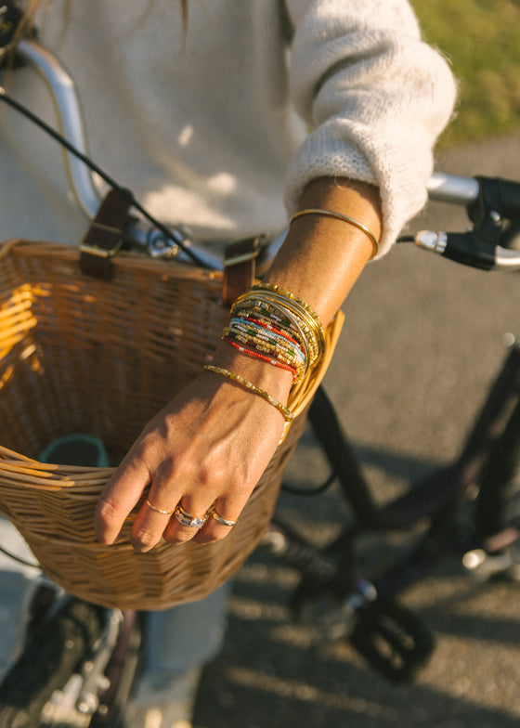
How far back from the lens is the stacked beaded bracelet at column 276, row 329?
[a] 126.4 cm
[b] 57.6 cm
[b]
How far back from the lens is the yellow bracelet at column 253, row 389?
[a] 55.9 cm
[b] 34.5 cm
[a]
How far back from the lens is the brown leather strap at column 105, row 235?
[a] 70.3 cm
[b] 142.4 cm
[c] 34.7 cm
[a]
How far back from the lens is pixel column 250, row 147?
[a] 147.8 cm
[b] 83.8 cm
[b]
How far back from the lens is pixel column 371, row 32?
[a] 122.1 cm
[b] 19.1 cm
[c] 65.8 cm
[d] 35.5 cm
[c]
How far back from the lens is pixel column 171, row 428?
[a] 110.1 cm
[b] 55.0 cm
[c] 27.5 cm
[b]
